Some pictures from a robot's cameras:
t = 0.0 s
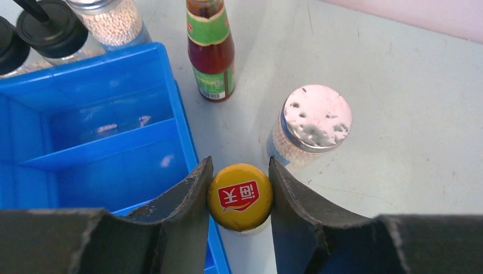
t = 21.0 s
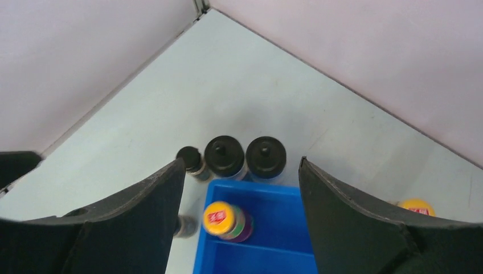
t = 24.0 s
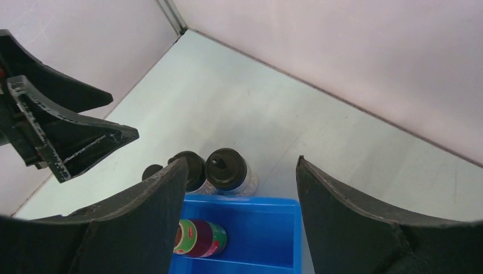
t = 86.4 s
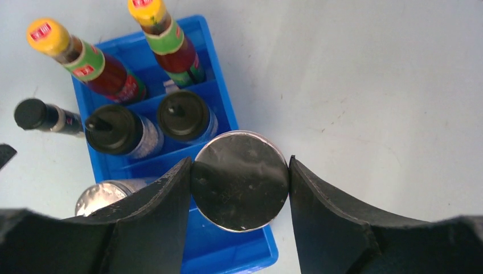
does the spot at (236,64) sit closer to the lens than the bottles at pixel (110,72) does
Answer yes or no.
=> no
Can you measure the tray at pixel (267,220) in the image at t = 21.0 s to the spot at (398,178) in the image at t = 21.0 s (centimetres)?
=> approx 24.4cm
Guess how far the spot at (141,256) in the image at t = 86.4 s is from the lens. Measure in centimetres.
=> Approximately 6.6cm.
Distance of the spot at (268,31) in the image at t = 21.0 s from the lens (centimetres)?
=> The depth is 57.2cm.
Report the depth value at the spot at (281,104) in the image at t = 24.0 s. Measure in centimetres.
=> Depth: 51.2cm.
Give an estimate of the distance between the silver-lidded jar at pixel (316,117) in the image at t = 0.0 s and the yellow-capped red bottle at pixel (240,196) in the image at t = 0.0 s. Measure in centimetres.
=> Best guess: 11.1cm.
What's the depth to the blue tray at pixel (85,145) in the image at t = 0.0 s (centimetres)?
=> Looks like 27.4cm.
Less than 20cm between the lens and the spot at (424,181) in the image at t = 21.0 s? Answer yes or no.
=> no
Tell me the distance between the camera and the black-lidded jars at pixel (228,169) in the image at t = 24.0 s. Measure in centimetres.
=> The black-lidded jars at pixel (228,169) in the image at t = 24.0 s sits about 36.3cm away.
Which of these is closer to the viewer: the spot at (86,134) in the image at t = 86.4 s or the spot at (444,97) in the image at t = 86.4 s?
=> That would be the spot at (86,134) in the image at t = 86.4 s.
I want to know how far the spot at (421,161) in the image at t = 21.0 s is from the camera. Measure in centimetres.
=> Roughly 44.2cm.
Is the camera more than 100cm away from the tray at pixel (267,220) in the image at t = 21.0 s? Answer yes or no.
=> no
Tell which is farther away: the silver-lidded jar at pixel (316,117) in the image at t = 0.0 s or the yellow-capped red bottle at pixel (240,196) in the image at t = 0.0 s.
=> Farther: the silver-lidded jar
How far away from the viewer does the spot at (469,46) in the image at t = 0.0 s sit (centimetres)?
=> The camera is 40.5cm from the spot at (469,46) in the image at t = 0.0 s.
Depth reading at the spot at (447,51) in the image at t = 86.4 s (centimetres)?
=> 42.1cm.
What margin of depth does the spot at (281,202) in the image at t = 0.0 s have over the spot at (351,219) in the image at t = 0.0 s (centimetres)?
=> It's 3.3cm deeper.
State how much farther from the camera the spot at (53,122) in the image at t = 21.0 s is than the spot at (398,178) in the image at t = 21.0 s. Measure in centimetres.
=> Looks like 13.0cm.
